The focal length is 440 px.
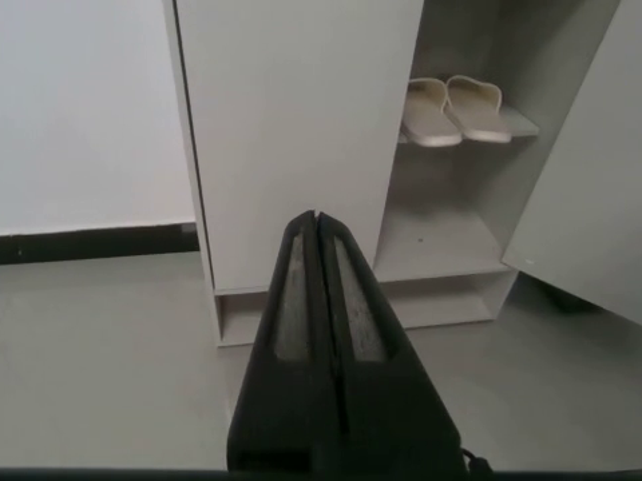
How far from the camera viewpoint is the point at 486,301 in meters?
0.799

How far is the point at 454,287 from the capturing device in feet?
2.708

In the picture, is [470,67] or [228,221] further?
[470,67]

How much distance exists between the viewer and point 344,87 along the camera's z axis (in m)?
0.452

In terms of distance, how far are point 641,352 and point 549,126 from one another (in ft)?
1.470

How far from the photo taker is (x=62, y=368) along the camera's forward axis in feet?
2.125

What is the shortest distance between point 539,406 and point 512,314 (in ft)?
0.576

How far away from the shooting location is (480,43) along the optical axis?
28.99 inches

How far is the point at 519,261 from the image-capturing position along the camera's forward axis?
0.680 m

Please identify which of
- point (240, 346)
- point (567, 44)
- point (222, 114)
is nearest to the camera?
point (222, 114)

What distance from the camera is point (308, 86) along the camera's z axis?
0.441m

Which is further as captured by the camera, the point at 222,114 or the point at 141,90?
the point at 141,90

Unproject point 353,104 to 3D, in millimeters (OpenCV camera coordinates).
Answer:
(33, -142, 467)

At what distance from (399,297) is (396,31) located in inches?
18.56

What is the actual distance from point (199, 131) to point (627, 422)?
0.727 metres

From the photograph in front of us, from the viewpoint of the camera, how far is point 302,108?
0.456m

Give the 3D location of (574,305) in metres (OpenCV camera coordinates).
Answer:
(0.454, 0.117, 0.831)

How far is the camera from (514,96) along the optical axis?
67.9 cm

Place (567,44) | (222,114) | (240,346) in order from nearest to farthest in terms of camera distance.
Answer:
(222,114) → (567,44) → (240,346)

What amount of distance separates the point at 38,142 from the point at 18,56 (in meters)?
0.133

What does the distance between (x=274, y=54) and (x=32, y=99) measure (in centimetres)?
45.1

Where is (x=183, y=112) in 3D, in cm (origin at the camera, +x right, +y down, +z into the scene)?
(-13.3, -12.4, 41.8)
